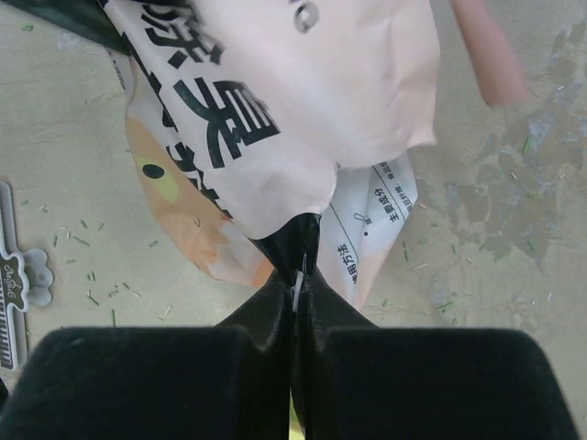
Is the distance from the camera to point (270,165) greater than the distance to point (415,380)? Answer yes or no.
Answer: yes
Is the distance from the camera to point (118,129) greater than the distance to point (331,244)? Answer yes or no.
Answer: yes
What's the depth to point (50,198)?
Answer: 272 mm
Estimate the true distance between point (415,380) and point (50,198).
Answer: 315 mm
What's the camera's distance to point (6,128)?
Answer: 266 mm
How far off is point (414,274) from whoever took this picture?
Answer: 268 mm
